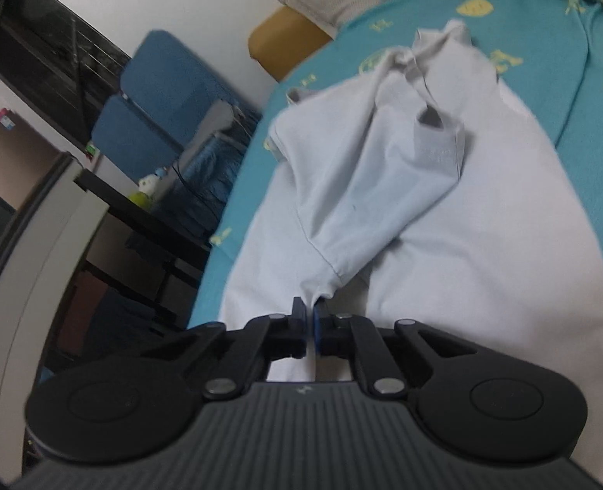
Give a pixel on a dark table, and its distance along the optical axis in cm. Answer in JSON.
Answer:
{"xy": [126, 211], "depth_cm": 63.2}

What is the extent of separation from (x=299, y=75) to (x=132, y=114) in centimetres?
90.4

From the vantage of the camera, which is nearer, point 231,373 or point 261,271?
point 231,373

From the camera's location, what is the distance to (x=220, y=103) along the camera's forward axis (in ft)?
3.175

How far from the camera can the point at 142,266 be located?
1424 millimetres

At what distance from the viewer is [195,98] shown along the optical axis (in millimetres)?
1002

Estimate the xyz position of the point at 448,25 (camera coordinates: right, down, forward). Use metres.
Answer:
(0.166, -0.246, 0.222)

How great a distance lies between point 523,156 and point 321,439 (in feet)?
0.546

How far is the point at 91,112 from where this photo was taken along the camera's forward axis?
117.7 cm

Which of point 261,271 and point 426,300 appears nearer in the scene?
point 426,300

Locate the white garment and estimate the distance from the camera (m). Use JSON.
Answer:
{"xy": [475, 246], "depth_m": 0.123}

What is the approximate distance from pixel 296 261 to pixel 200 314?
8.22 inches

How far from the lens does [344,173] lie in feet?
0.661

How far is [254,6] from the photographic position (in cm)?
72.4

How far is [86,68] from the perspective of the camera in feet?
3.116

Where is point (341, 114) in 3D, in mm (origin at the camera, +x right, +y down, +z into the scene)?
(36, -117, 240)

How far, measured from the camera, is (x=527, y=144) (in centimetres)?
12.1

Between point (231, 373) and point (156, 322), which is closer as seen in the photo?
point (231, 373)

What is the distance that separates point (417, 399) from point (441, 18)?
0.518m
